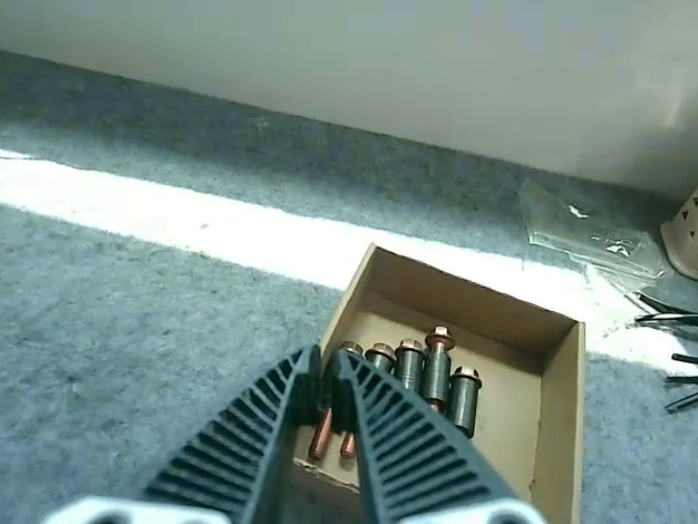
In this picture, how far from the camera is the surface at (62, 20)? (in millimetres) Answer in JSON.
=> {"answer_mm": 475}
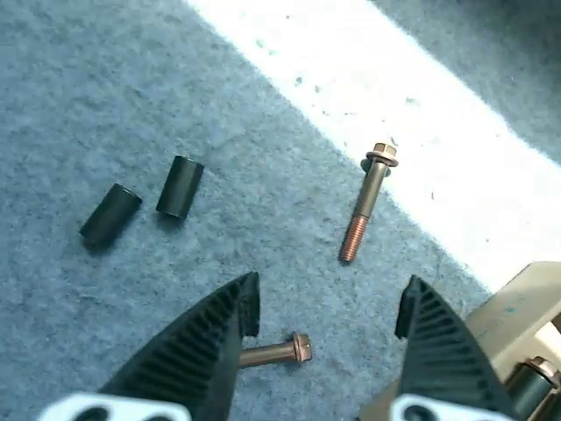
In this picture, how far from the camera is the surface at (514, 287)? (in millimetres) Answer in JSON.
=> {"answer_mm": 243}
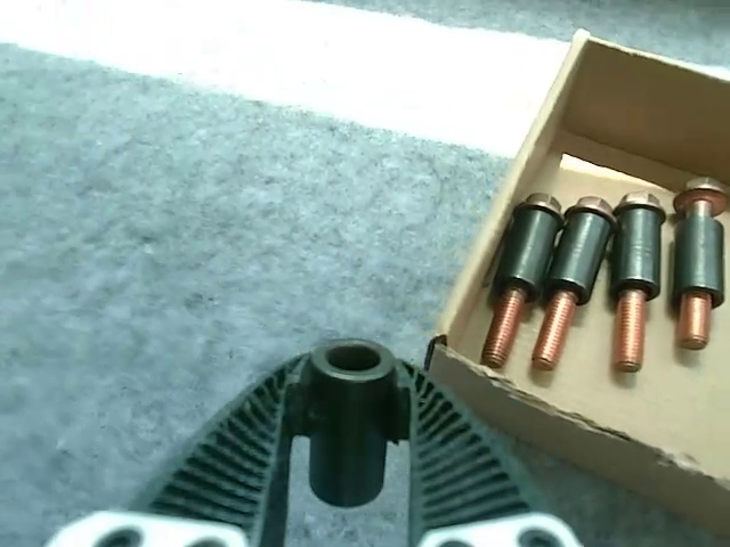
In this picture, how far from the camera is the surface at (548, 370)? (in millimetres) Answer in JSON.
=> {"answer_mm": 190}
